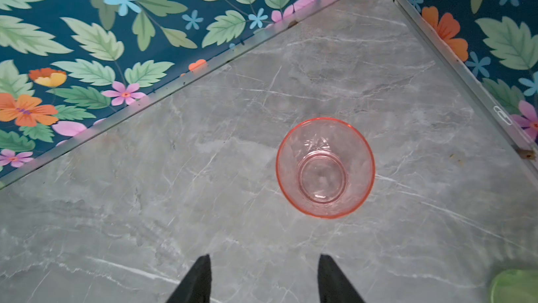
Prompt: How much should the claw move across and up or down to aim at the green tumbler seen at (525, 293) in m?
Response: right: 0.212 and down: 0.095

Prompt: Compute the distance along the gripper's forward axis from the finger tips to the green tumbler seen at (525, 293). Answer in m. Number only.
Response: 0.042

